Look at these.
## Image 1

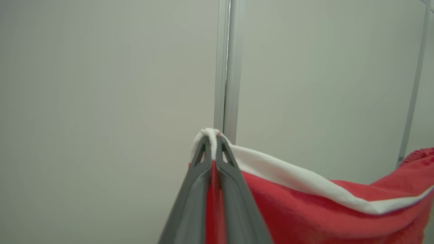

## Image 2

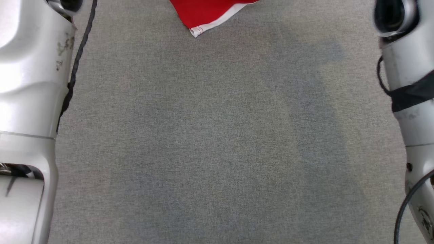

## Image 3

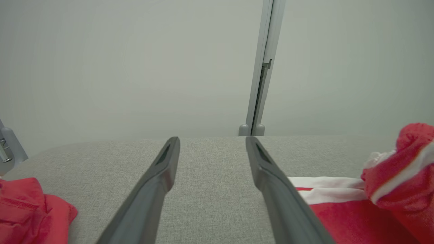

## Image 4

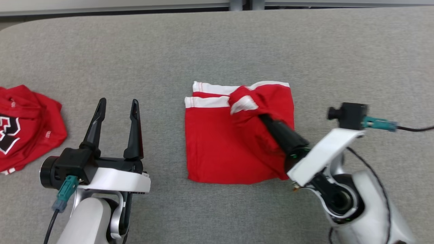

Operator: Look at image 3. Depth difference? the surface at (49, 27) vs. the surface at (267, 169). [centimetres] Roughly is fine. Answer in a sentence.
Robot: I'd say 40cm.
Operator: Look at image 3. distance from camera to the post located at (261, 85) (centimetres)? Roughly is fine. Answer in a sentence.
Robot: The camera is 66cm from the post located at (261, 85).
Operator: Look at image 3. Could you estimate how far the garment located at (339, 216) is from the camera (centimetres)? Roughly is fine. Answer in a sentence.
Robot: The camera is 19cm from the garment located at (339, 216).
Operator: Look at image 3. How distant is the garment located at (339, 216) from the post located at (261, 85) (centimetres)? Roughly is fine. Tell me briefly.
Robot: About 54cm apart.
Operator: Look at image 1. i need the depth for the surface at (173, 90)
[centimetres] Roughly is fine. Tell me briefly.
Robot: Roughly 41cm from the viewpoint.
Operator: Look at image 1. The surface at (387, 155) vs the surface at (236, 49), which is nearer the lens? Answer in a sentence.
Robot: The surface at (236, 49) sits closer.
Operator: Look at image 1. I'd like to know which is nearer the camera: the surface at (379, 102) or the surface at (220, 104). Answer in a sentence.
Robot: It's the surface at (220, 104).
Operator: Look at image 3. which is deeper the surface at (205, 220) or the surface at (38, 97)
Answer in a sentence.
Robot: The more distant is the surface at (38, 97).
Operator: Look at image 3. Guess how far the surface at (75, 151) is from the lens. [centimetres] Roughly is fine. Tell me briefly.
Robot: Approximately 32cm.
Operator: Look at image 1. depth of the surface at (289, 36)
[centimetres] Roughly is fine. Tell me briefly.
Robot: Approximately 49cm.
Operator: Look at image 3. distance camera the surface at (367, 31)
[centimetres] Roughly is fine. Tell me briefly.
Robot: Roughly 57cm from the viewpoint.
